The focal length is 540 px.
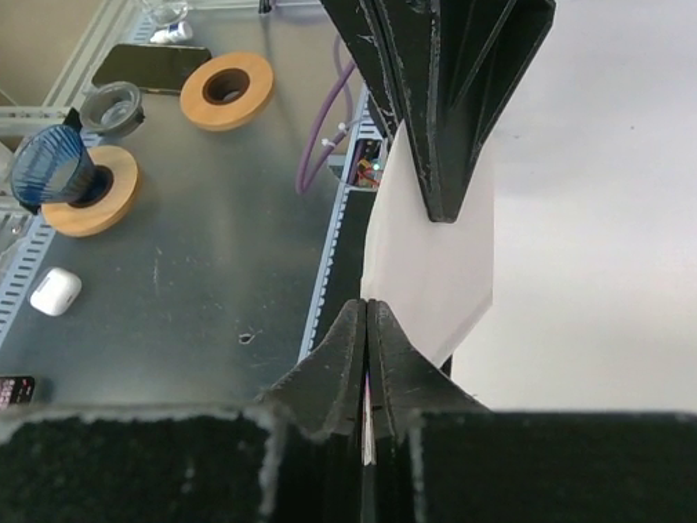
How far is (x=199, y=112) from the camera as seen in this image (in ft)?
2.170

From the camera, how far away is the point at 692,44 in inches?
22.84

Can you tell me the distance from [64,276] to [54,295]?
23 millimetres

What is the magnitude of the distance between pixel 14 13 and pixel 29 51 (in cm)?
18.3

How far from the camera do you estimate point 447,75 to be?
0.546 feet

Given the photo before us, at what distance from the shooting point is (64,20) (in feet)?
4.974

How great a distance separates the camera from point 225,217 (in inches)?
23.97

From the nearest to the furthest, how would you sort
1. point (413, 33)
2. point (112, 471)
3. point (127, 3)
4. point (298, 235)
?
1. point (112, 471)
2. point (413, 33)
3. point (298, 235)
4. point (127, 3)

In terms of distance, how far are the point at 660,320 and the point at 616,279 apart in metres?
0.051

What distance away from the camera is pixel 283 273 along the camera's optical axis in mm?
559

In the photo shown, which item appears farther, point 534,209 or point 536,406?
point 534,209

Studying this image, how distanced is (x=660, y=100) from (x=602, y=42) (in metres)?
0.106

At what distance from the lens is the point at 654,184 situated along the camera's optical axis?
516 millimetres

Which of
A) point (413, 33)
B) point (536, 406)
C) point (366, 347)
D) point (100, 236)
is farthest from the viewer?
point (100, 236)

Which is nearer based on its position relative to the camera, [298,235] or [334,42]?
[298,235]

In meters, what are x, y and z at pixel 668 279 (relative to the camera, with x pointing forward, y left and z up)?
(0.472, -0.289, -0.016)

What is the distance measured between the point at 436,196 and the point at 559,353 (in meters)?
0.340

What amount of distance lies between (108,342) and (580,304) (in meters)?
0.467

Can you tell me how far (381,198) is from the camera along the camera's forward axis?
16.4 cm

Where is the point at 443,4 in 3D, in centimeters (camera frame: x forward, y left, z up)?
(15.7, -2.8, 7.6)

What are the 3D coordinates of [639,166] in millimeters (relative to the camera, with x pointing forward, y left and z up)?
(529, -295, 96)

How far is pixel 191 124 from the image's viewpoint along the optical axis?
2.256 feet

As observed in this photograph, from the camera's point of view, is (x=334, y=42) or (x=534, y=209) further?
(x=334, y=42)
